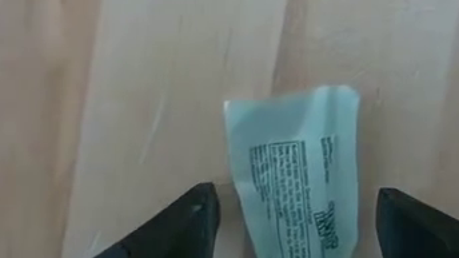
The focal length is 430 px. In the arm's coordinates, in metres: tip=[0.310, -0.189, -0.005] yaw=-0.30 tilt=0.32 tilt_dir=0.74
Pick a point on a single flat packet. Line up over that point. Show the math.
Single flat packet: at (300, 207)
Where the gripper would land: (297, 206)
Error right in the image ≈ -0.003 m
Error up in the image ≈ 0.003 m
Image right, in the arm's axes = (cos(yaw), sin(yaw)) = (cos(-0.30), sin(-0.30)) = (0.955, -0.296)
Image up, in the arm's axes = (-sin(yaw), cos(yaw)) = (0.296, 0.955)
Move = error right · image right + error up · image up = -0.003 · (0.955, -0.296) + 0.003 · (0.296, 0.955) = (-0.002, 0.004) m
New position = tip + move = (0.310, -0.189) + (-0.002, 0.004) = (0.308, -0.185) m
Length of the move = √((-0.002)² + 0.004²) = 0.004 m
Lined up before the move (within 0.02 m)? 0.004 < 0.02, so yes
